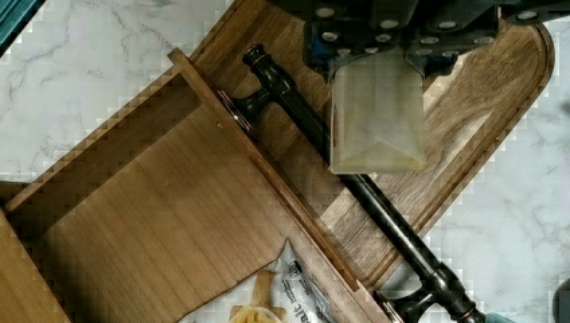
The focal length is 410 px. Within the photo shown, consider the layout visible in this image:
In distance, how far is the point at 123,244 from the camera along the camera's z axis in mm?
440

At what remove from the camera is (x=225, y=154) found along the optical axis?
0.436m

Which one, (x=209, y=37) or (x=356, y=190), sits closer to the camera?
(x=356, y=190)

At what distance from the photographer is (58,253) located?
1.471ft

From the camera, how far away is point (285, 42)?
454mm

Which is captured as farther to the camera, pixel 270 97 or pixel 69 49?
pixel 69 49

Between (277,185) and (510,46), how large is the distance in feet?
0.919

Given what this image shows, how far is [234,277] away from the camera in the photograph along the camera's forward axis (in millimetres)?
420

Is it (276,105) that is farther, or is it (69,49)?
(69,49)

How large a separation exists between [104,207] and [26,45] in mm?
232

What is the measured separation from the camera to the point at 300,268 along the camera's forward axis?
0.390 meters

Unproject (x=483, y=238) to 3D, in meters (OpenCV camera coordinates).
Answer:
(0.193, 0.082, 0.418)

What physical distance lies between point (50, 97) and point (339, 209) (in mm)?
361

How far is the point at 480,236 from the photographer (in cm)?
41.9

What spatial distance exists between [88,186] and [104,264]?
0.277ft

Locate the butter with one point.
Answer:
(378, 115)

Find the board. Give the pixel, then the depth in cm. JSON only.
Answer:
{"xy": [502, 115], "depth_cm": 41.8}

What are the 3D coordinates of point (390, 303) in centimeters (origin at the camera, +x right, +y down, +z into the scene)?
(8.2, 12.1, 34.5)

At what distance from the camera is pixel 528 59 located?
42.0cm
